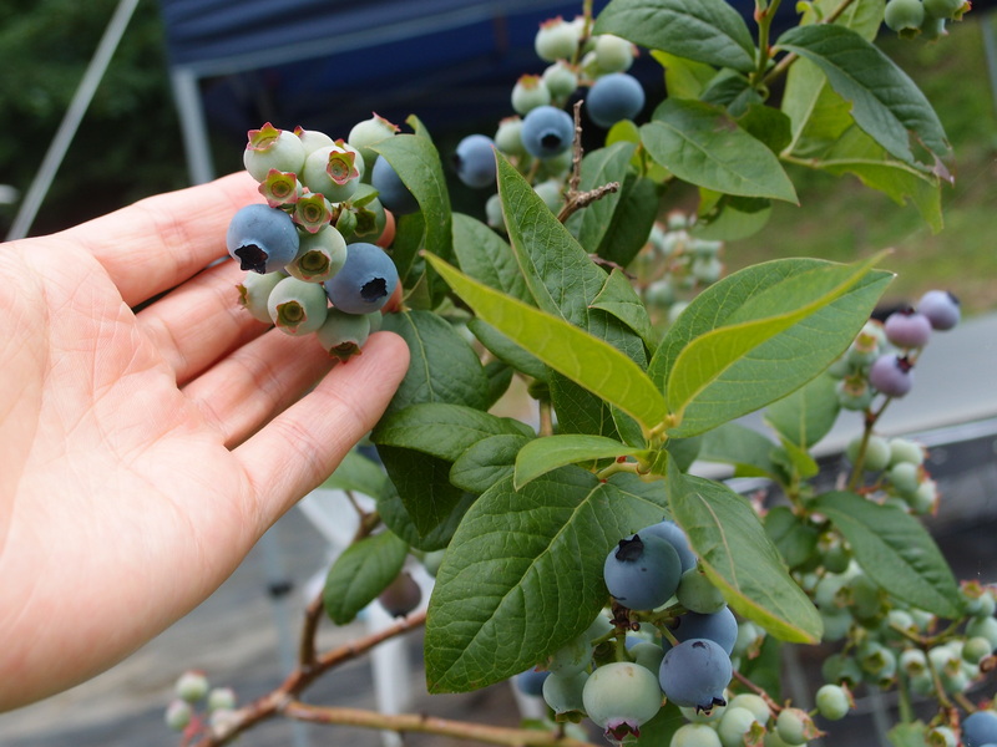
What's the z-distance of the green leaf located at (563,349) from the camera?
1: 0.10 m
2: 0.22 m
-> 2
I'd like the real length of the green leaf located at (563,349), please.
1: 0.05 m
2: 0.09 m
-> 1
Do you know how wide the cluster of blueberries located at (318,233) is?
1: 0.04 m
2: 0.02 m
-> 1
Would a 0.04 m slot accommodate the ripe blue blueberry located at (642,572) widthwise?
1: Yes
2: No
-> 1
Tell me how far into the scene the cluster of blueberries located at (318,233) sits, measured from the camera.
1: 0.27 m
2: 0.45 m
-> 1
